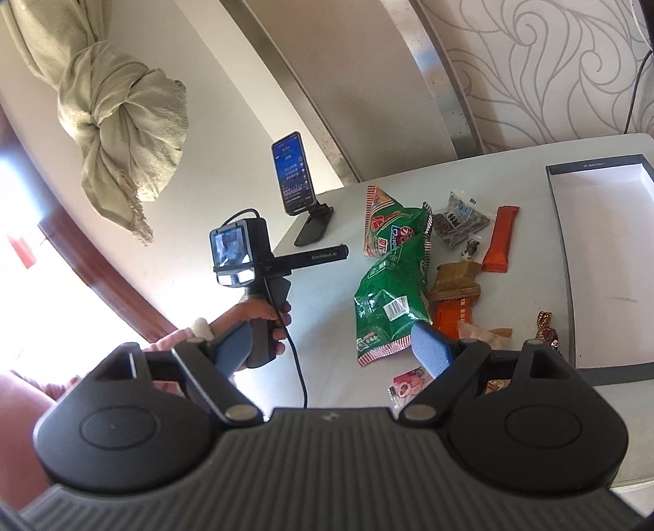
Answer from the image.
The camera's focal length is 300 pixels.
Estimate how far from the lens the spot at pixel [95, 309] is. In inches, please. 19.3 inches.
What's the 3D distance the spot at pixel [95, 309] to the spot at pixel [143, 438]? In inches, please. 25.7 inches.
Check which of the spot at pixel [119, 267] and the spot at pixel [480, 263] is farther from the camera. The spot at pixel [119, 267].
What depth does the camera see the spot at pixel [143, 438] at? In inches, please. 1.6 inches.
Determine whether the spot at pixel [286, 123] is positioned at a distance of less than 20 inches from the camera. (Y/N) N.
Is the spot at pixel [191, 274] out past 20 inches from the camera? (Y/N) Y.
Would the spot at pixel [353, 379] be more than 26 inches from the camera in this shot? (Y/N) N.
